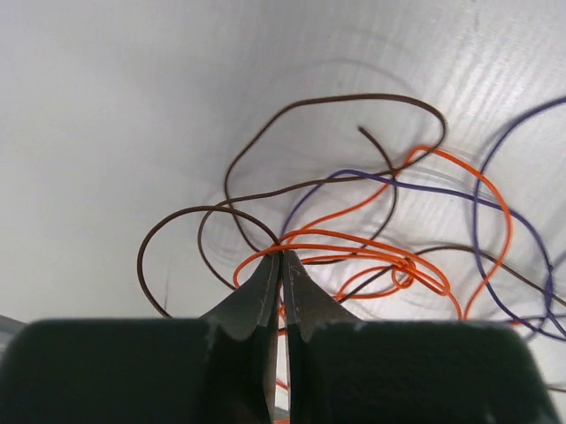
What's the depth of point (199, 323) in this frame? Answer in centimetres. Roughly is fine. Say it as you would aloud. Three centimetres.
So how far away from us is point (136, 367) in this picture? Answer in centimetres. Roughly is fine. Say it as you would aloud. Three centimetres.
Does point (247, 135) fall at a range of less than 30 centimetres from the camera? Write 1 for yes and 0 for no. 1
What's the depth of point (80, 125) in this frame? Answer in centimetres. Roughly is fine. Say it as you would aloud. Sixteen centimetres.
